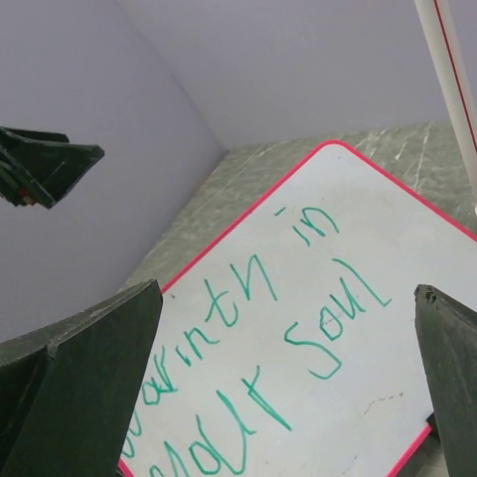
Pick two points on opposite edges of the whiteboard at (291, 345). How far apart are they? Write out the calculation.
Actual span: about 29.6 cm
Opposite edges: (189, 265), (416, 445)
Span in pixels = sqrt((416 - 189)^2 + (445 - 265)^2) = 290 px
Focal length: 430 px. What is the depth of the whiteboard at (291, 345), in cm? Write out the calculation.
Depth = focal length * actual span / span in pixels = 430 * 29.6 / 290 = 43.9 cm
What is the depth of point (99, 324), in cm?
10.5
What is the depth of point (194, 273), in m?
0.483
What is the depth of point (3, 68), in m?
0.752
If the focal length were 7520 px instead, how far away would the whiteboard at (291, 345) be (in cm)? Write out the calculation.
Depth = focal length * actual span / span in pixels = 7520 * 29.6 / 290 = 767.6 cm
